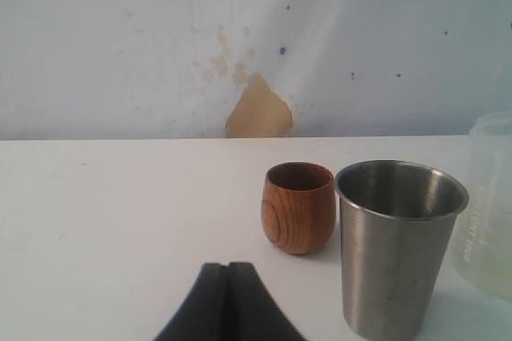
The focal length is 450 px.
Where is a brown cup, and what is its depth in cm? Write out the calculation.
Location: (298, 206)
Opposite edges: (298, 162), (298, 254)
Span in pixels = 254 - 162 = 92 px
Actual span ~ 9.1 cm
Depth = focal length * actual span / span in pixels = 450 * 9.1 / 92 = 44.5 cm
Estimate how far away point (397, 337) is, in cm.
34.0
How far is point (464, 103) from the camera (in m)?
0.72
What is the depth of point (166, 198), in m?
0.56
